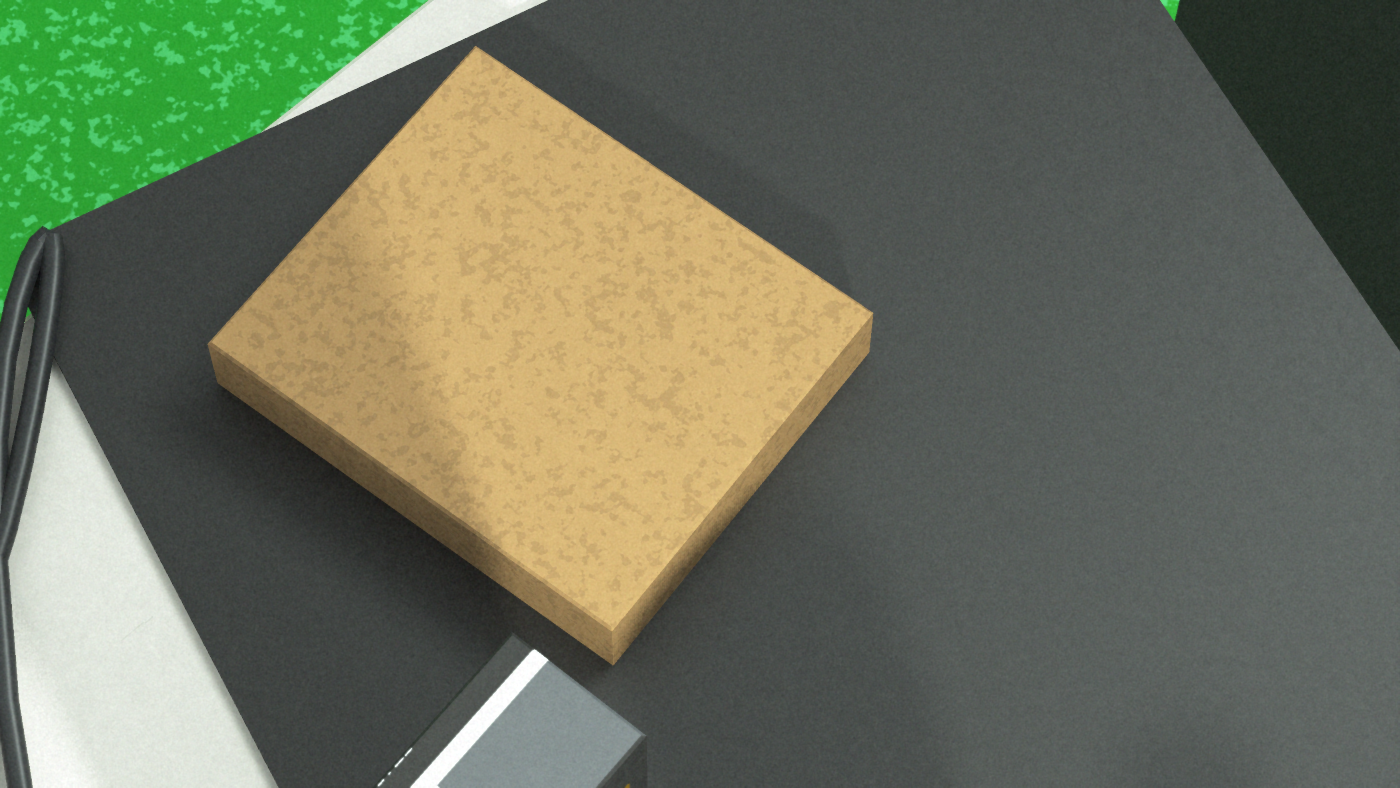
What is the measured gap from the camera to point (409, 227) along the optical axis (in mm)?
1034

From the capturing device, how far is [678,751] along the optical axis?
1000mm

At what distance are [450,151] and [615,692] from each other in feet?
0.508

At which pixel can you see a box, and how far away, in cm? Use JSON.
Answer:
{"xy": [542, 351], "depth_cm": 101.9}

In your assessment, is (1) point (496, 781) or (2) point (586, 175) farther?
(2) point (586, 175)

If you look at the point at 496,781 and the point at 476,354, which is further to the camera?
the point at 476,354

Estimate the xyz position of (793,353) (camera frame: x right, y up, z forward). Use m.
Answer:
(0.025, 0.011, 1.019)

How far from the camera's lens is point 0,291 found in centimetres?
180.4

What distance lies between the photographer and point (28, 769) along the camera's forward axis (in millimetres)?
992

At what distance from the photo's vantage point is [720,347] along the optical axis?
3.346 ft

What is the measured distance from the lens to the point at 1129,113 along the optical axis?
1.080 meters

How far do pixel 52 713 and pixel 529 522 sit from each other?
134 millimetres

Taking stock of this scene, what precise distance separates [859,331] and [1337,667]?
6.03 inches

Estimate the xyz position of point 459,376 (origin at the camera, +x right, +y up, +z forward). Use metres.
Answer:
(-0.063, 0.005, 1.016)

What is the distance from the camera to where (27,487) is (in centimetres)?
102.7

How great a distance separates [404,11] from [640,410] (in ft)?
2.907

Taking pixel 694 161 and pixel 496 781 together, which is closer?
pixel 496 781

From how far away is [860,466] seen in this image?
3.393 ft
